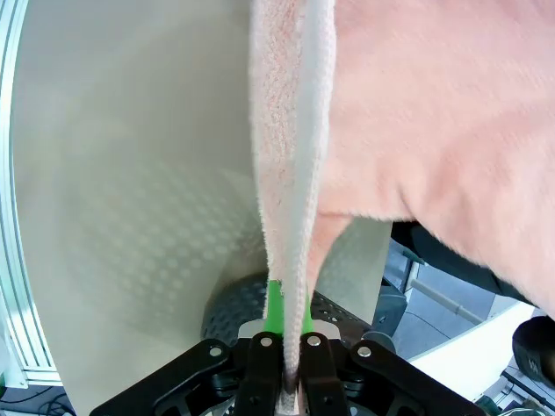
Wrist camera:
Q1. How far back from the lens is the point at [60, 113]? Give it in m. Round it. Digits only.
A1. 0.31

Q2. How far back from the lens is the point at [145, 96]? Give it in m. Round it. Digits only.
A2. 0.35

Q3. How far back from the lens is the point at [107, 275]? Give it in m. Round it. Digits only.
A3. 0.38

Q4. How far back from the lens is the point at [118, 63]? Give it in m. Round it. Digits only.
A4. 0.33

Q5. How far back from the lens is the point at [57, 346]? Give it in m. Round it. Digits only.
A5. 0.37

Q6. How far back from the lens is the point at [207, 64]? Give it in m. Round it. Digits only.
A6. 0.37

